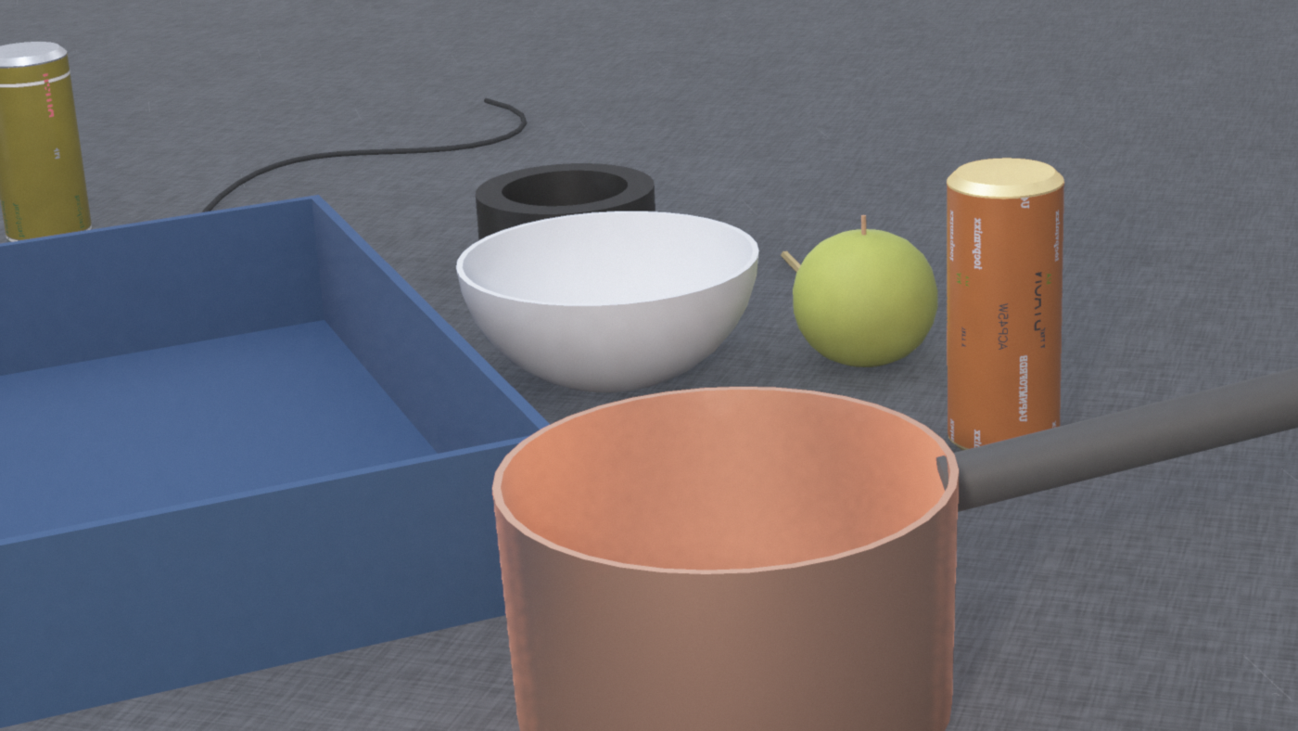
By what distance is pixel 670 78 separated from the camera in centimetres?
180.7

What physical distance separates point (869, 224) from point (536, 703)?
26.17 inches

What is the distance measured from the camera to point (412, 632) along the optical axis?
0.922 m

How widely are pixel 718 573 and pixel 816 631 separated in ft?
0.135

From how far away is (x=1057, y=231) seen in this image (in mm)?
1029

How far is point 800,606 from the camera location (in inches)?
29.72

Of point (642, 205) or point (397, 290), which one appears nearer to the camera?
point (397, 290)

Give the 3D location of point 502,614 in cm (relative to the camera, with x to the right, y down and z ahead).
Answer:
(-6.1, 10.3, 93.5)

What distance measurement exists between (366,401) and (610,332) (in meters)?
0.142

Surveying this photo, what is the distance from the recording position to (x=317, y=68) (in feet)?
6.246

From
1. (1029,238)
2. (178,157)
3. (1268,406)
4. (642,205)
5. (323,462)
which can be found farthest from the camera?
(178,157)

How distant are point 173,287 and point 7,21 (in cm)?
101.1

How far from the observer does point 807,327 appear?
1.166m

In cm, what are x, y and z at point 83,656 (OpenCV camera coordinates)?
(-21.8, 11.2, 87.1)

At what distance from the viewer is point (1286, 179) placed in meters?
1.464

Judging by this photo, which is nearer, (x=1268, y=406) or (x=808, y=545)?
(x=1268, y=406)

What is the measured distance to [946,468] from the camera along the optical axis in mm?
825
